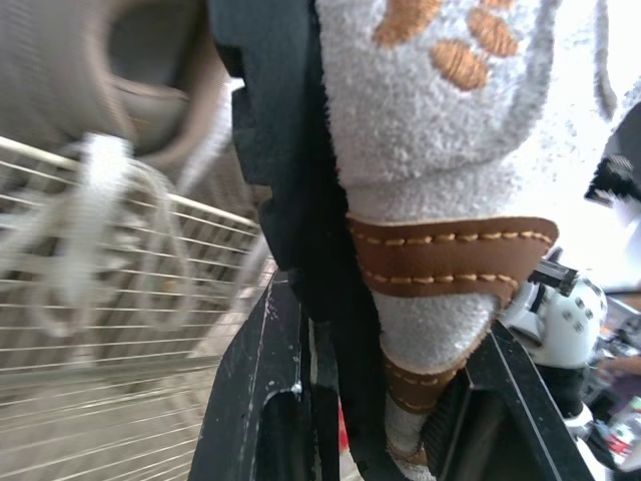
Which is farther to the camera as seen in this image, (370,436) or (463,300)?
(370,436)

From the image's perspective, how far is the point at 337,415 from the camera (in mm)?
67

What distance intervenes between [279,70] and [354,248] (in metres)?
0.03

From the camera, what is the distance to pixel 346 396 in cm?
7.0

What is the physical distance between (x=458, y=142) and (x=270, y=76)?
2.6cm

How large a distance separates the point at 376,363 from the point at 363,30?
51mm

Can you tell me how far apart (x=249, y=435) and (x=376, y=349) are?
0.95 inches

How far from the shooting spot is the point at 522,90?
0.164 feet

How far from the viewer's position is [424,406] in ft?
0.21

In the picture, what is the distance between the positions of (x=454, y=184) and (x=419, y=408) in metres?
0.04

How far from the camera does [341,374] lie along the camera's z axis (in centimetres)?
6.9

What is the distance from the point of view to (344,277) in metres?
0.06

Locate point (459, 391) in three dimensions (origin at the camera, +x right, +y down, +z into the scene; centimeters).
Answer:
(2.1, 2.3, 6.2)

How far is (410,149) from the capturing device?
5.1cm

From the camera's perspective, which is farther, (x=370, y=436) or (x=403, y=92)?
(x=370, y=436)

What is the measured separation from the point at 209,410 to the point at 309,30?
56 millimetres

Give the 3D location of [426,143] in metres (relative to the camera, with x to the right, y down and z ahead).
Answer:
(0.013, -0.012, 0.050)

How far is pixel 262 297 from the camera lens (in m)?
0.07

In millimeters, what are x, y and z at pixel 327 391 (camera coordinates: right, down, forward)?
(1, 25, 65)

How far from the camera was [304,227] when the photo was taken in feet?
0.20
